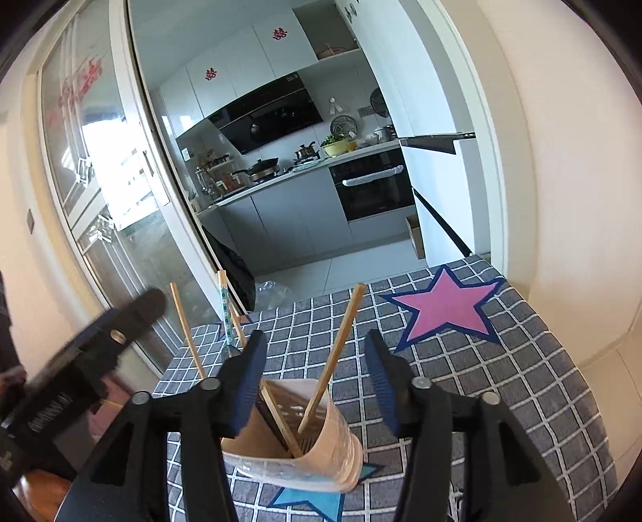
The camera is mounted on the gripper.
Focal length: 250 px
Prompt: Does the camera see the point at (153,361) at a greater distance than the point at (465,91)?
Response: yes

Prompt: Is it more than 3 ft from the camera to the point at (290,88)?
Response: yes

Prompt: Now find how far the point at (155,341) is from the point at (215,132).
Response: 7.0 ft

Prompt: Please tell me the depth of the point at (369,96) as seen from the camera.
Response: 5.8 ft

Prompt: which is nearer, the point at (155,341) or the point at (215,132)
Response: the point at (155,341)

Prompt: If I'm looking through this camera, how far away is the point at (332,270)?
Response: 6.2 ft

